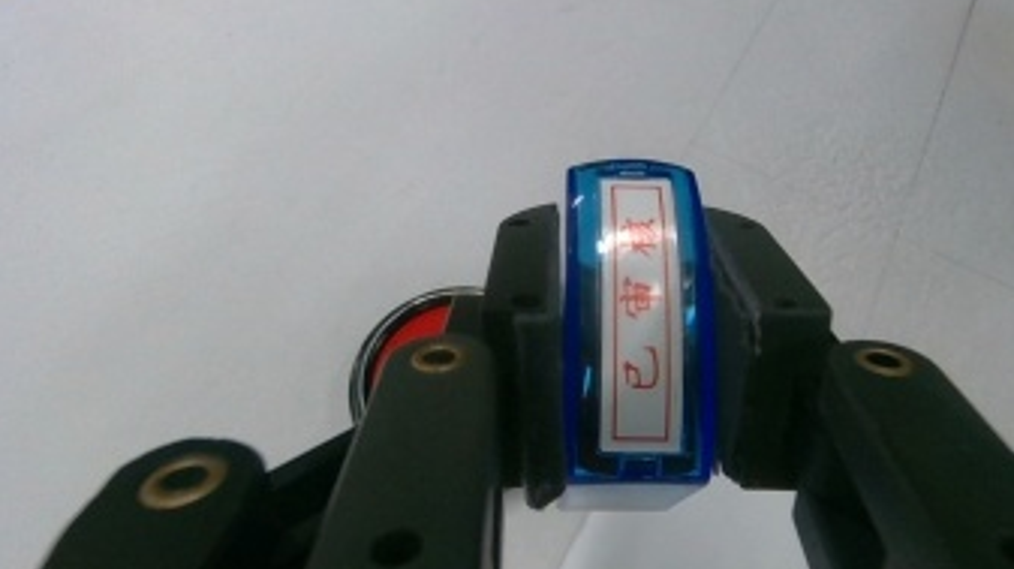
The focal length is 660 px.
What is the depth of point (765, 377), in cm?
8.7
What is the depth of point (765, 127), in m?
0.287
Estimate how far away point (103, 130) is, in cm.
25.1
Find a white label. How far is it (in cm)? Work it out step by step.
Location: (639, 392)
Endpoints: (640, 182), (640, 450)
Size in pixels = 450 - 182 = 268 px
Actual size ≈ 4.2 cm
Depth = focal length * actual size / size in pixels = 660 * 4.2 / 268 = 10.3 cm
